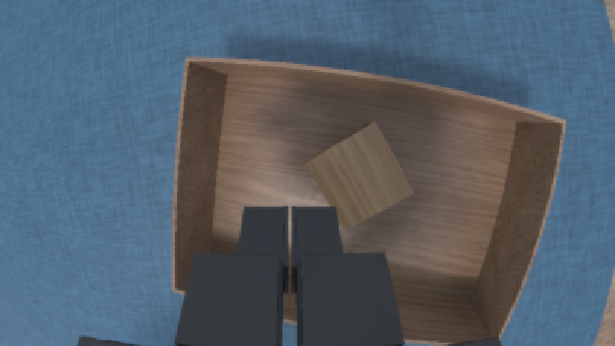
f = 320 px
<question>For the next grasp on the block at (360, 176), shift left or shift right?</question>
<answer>right</answer>
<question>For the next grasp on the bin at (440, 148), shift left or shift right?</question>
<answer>right</answer>
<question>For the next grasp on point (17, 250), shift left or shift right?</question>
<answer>left</answer>
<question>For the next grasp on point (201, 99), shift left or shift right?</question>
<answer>left</answer>
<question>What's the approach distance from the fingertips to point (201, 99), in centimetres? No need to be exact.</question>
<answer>8 cm</answer>
